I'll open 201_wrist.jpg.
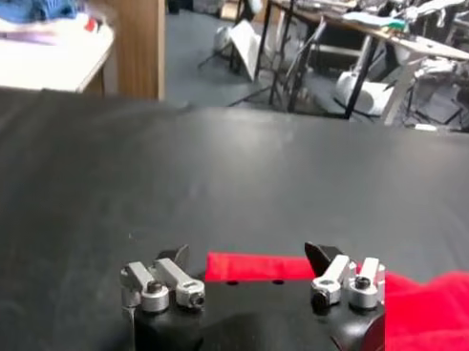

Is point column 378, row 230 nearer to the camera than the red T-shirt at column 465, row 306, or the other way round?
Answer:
the red T-shirt at column 465, row 306
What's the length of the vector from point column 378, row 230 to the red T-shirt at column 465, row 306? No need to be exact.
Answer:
4 inches
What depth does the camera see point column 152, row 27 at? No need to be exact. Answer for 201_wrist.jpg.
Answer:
33 inches
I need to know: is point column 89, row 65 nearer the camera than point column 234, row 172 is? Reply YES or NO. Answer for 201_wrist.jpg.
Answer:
NO
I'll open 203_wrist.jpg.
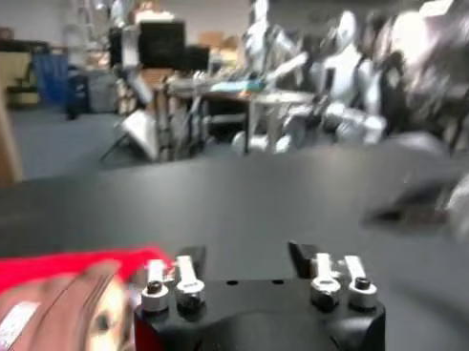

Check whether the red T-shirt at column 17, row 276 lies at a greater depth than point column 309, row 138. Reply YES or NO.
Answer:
NO
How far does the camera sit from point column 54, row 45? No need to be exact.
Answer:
240 inches
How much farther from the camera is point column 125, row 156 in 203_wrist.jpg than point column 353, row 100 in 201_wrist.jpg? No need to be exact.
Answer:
36 inches
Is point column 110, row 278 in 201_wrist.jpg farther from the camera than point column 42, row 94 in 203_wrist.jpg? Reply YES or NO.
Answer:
NO
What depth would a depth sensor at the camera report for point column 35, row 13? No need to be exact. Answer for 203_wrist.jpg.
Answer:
231 inches
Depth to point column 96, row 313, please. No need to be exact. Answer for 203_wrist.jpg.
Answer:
10 inches
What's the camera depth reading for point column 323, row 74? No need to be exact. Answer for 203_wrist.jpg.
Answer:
80 inches
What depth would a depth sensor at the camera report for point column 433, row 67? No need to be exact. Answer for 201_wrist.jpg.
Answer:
73 inches
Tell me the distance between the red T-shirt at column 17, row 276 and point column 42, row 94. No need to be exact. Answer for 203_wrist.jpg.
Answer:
286 inches
